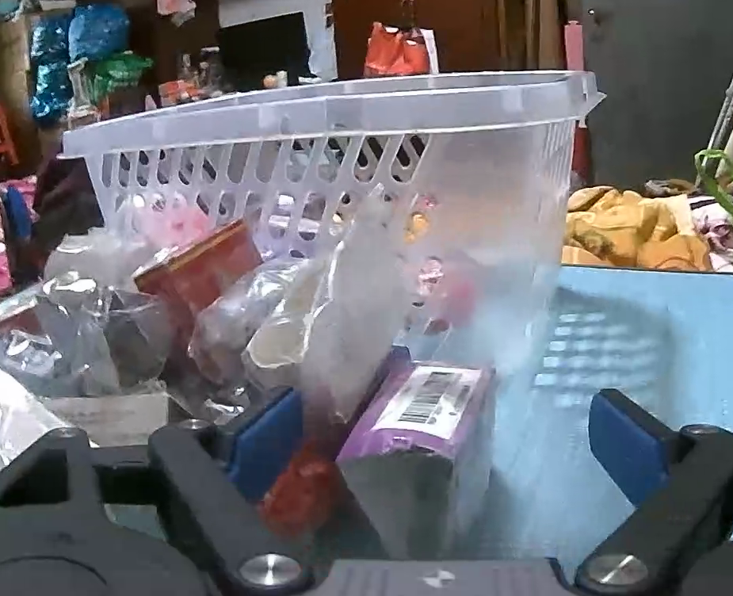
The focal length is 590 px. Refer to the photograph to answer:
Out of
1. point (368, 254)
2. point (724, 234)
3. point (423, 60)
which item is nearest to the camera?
point (368, 254)

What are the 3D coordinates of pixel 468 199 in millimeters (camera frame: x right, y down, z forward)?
(38, -37, 219)

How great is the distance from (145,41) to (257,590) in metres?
3.60

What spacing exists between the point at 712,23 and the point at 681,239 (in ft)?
6.02

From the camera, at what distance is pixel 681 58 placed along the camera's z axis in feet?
7.20

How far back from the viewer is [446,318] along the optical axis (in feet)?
0.77

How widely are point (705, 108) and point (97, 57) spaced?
3158 millimetres

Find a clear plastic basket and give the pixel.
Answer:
(329, 116)

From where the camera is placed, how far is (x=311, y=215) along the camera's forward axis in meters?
0.24

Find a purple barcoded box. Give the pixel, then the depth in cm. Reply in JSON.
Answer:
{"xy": [428, 414], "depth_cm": 16.0}

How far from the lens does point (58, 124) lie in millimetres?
3012

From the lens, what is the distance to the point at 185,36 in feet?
10.27

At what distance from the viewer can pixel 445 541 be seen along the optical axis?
6.25 inches

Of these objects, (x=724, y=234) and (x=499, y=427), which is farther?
(x=724, y=234)

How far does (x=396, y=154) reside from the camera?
0.693 ft

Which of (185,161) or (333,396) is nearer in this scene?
(333,396)

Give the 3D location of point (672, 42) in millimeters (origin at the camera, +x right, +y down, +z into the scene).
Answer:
(1329, -1131, 2184)

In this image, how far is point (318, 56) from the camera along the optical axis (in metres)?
2.93

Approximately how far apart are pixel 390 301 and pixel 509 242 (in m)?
0.07

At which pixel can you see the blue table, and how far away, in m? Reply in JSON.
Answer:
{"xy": [709, 354], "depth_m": 0.248}
